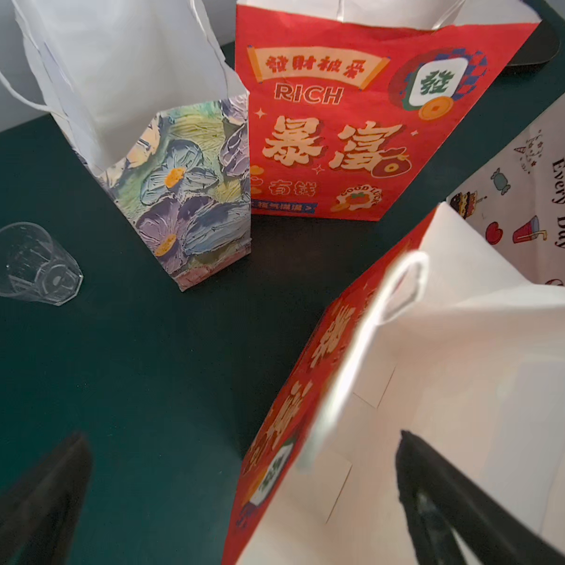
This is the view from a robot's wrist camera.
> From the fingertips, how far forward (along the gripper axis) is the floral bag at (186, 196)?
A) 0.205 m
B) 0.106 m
A
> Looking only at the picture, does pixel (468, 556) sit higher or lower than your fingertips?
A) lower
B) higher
A
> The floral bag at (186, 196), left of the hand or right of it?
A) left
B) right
A
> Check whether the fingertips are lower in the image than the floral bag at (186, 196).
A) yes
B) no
A
